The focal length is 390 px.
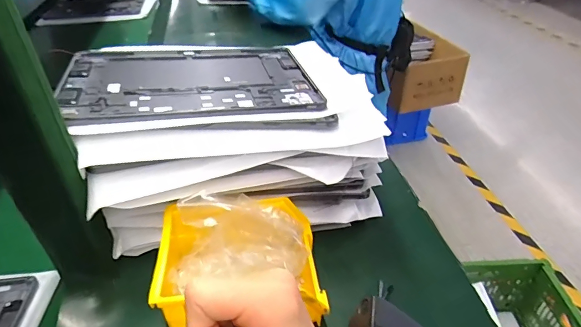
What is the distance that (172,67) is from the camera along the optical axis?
451mm

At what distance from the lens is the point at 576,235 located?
49.11 inches

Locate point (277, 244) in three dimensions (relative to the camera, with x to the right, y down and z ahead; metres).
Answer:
(-0.012, 0.073, 0.350)

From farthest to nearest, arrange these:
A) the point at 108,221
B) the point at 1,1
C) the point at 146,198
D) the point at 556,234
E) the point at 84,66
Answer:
the point at 556,234 → the point at 84,66 → the point at 108,221 → the point at 146,198 → the point at 1,1

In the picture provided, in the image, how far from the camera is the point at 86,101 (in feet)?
1.200

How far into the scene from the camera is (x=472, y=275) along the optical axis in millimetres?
988

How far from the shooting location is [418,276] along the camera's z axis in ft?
1.310

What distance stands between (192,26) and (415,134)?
1.129 meters

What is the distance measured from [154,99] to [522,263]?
1001 millimetres

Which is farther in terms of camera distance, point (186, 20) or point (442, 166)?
point (442, 166)

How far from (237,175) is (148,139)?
8.6 centimetres

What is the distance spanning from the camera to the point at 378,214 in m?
0.433

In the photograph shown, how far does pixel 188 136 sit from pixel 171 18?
797mm

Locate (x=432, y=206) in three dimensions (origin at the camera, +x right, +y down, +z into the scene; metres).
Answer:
(0.533, 0.161, 1.467)

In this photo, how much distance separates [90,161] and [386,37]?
95.9 centimetres

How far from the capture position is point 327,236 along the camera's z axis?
1.456ft

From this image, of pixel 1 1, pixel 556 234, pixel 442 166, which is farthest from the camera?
pixel 442 166

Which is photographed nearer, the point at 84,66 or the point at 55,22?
the point at 84,66

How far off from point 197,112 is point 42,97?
0.417 feet

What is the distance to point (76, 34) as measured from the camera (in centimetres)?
100.7

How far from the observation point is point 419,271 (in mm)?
403

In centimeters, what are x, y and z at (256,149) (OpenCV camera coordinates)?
(-3.2, -1.3, 37.3)
